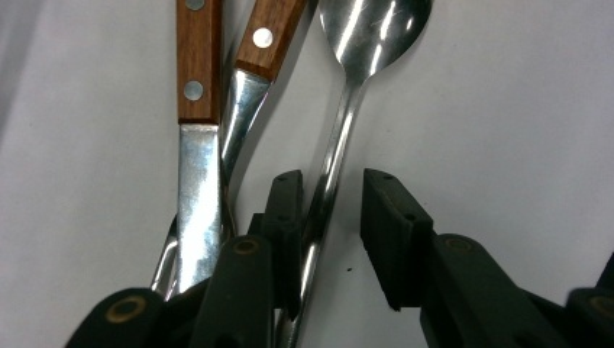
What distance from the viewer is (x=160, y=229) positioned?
11.2cm

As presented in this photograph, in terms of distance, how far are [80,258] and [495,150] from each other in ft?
0.502

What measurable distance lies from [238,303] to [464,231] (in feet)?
0.288

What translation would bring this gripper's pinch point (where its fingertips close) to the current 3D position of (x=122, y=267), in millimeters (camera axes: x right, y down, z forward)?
(-77, 27, 0)

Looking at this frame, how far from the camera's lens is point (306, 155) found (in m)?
0.109

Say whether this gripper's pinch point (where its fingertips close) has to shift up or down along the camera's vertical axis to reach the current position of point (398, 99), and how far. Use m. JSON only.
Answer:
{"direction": "up", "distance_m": 0.033}

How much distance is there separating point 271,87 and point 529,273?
0.110 metres

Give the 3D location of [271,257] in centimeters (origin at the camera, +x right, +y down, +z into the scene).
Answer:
(-0.7, 1.7, 6.4)

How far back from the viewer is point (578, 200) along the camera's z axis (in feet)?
0.354

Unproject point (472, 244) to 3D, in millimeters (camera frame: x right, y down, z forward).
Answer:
(36, 15, 67)

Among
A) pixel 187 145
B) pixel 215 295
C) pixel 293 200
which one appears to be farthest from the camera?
pixel 187 145

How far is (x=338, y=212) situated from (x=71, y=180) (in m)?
0.096

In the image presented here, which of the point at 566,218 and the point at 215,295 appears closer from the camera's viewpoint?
the point at 215,295

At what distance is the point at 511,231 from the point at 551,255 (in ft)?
0.054

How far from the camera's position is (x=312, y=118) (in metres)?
0.108

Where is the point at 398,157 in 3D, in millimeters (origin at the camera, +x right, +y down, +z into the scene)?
(32, -6, 109)

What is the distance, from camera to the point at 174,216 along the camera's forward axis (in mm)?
112

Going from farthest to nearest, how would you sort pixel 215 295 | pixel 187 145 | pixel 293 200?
pixel 187 145, pixel 293 200, pixel 215 295

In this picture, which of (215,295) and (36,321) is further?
(36,321)

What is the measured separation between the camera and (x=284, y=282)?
7.0 centimetres

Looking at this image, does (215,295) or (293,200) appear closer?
(215,295)

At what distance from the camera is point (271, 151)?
0.109 m

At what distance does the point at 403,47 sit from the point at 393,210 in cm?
5.7

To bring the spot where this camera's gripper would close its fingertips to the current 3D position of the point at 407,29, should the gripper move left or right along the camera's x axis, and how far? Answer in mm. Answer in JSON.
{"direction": "right", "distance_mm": 23}

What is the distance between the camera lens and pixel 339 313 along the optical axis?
113 millimetres

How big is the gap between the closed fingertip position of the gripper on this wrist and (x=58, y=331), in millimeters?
114

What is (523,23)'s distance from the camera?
10.4cm
